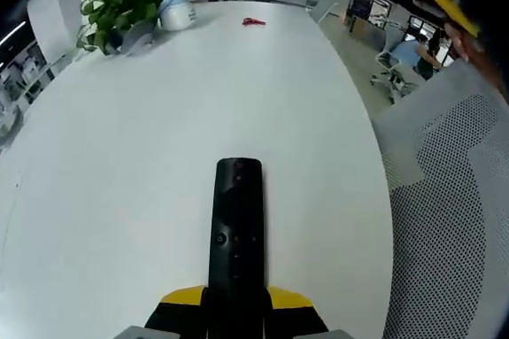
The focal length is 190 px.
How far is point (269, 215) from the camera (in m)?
0.15
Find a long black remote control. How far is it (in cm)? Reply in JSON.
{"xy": [236, 276], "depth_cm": 10.3}
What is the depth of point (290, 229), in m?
0.14
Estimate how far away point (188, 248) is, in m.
0.14
